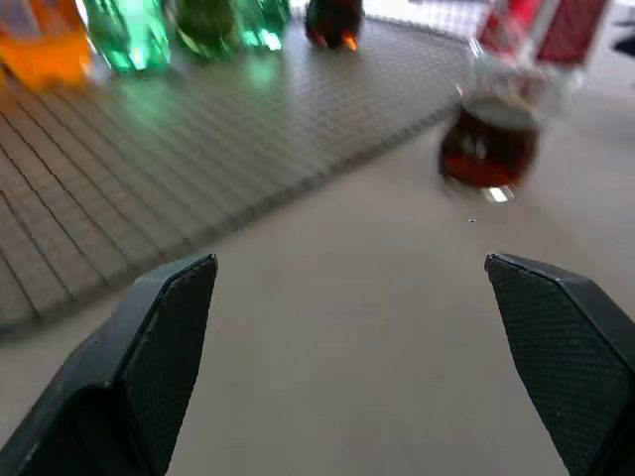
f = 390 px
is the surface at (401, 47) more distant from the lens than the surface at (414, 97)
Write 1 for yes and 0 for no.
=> 1
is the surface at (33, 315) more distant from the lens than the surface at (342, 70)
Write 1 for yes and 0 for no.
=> 0
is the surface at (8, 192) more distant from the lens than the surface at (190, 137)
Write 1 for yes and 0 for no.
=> 0
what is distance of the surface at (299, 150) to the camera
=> 27.1 centimeters
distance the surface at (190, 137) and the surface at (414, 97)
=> 19.2 centimeters
